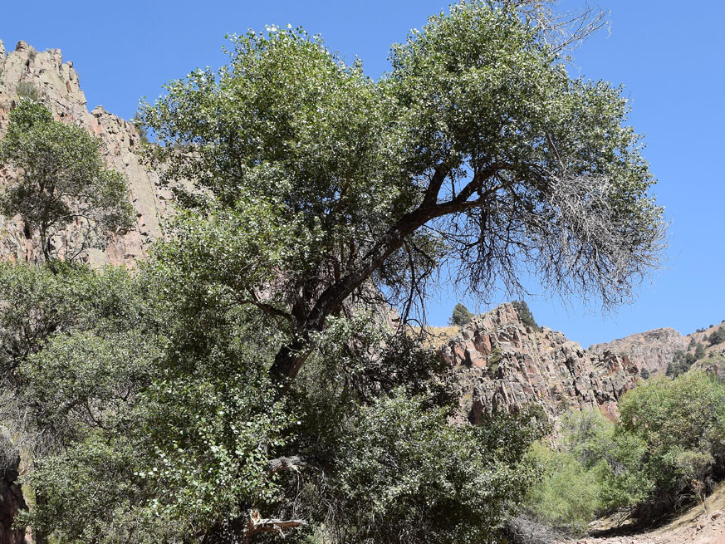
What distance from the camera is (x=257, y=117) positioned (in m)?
12.1

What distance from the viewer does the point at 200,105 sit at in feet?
41.4

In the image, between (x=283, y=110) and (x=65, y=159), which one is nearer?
(x=283, y=110)

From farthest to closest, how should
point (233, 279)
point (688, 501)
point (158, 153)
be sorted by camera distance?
point (688, 501), point (158, 153), point (233, 279)

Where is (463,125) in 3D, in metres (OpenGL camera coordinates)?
(1.69, 2.45, -11.93)

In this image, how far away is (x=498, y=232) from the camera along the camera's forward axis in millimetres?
13357

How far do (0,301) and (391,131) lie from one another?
23.1m

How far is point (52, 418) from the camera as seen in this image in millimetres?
21997

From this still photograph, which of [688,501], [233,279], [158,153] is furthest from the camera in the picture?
[688,501]

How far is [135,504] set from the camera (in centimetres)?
1737

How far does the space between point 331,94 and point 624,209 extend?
17.5 feet

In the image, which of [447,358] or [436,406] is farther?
[447,358]

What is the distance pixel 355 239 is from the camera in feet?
39.0

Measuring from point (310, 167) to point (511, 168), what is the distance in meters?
3.50

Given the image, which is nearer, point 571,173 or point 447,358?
point 571,173

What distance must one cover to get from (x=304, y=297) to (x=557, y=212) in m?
4.51

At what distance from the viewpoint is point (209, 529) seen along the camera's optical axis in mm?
10373

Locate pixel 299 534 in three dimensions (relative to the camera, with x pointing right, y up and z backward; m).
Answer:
(-1.21, -5.02, -13.16)

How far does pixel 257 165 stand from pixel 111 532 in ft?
36.6

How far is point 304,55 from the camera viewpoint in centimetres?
1245

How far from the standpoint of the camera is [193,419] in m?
9.73

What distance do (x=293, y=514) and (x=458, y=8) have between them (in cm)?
922

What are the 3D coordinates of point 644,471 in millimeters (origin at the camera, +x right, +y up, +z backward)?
(15491, -11022, -39228)
